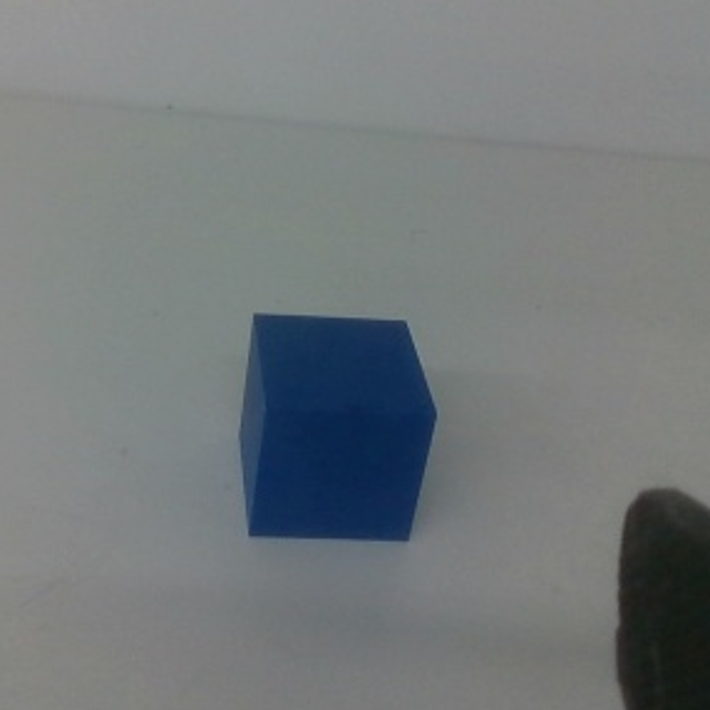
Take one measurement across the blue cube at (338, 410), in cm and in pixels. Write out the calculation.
Actual size ≈ 6.7 cm
Edges: (333, 538), (343, 319)
Size in pixels = √((343 − 333)² + (538 − 319)²) = 219 px
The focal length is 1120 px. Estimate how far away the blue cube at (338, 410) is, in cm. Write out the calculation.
Depth = focal length × actual size ÷ size in pixels = 1120 × 6.7 ÷ 219 = 34.3 cm
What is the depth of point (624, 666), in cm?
11.8
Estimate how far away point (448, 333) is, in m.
0.458
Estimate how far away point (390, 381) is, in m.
0.330
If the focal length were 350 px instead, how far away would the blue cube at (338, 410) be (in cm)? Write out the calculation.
Depth = focal length × actual size ÷ size in pixels = 350 × 6.7 ÷ 219 = 10.7 cm
